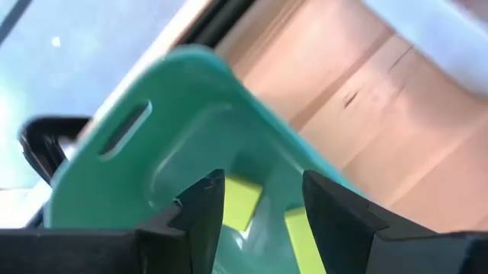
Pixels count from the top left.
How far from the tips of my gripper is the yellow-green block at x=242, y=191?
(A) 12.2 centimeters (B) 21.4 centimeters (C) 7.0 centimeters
C
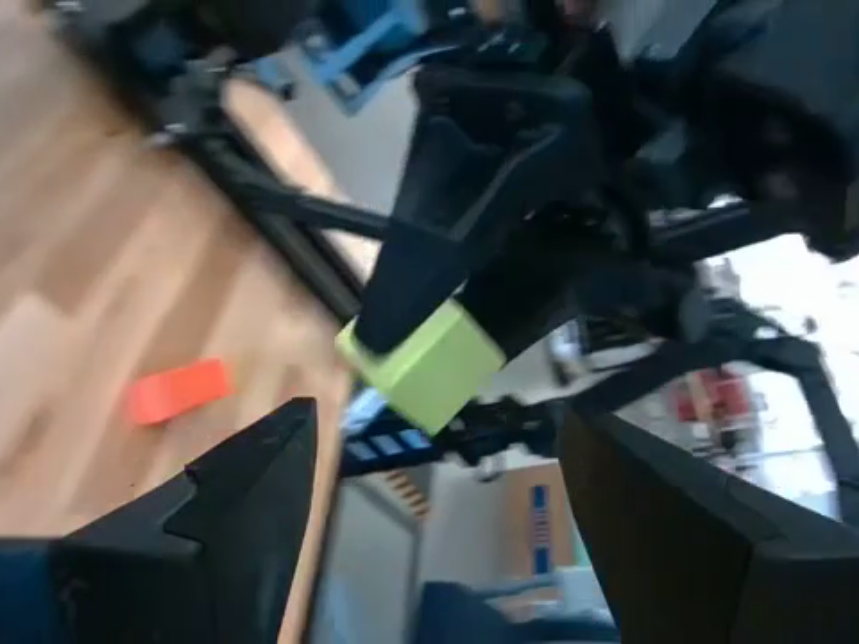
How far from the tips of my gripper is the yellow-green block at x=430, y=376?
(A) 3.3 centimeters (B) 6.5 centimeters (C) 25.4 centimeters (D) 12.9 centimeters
B
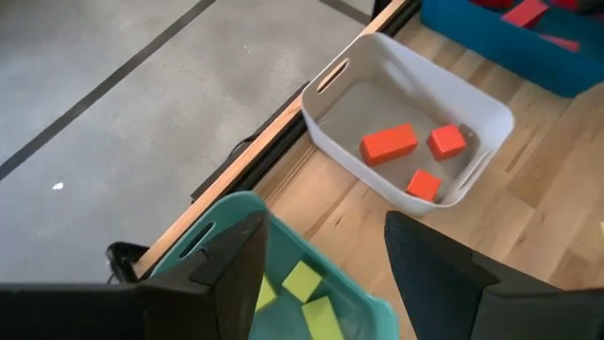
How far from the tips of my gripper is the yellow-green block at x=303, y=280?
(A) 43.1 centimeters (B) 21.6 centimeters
B
